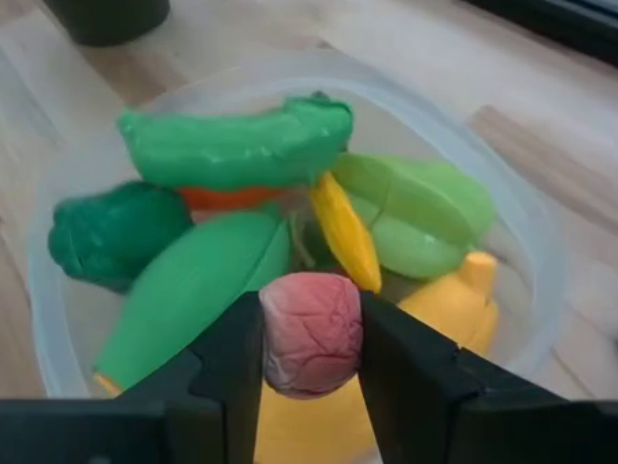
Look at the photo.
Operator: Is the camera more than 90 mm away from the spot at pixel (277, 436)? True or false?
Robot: true
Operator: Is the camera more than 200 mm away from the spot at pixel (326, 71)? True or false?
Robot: true
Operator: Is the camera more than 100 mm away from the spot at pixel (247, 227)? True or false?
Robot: true
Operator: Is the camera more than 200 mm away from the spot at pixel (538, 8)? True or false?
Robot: true
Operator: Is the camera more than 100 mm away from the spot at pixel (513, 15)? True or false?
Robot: true
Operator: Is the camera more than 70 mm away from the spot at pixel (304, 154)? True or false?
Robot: true
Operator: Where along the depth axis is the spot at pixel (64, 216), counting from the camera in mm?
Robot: 154 mm
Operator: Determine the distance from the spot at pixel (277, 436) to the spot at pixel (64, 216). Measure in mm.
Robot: 106 mm
